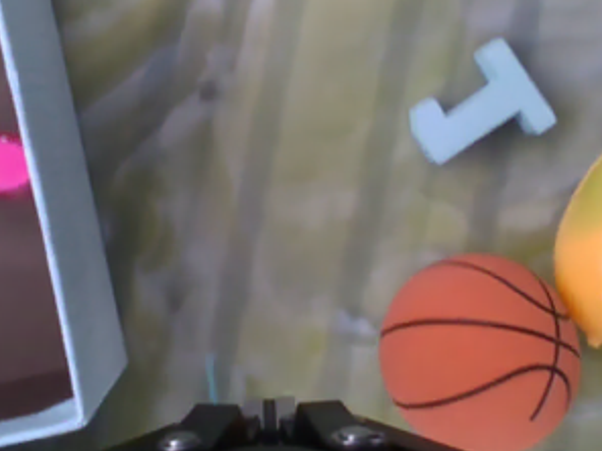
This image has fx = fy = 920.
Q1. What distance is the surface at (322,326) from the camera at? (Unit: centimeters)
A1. 31.7

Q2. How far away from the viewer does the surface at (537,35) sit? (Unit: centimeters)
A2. 31.1

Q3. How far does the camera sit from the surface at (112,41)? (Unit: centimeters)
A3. 30.6

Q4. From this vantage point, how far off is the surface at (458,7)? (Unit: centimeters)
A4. 30.9

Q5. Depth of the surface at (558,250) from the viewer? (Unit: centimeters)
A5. 29.7

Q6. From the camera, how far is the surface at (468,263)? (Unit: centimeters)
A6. 27.6

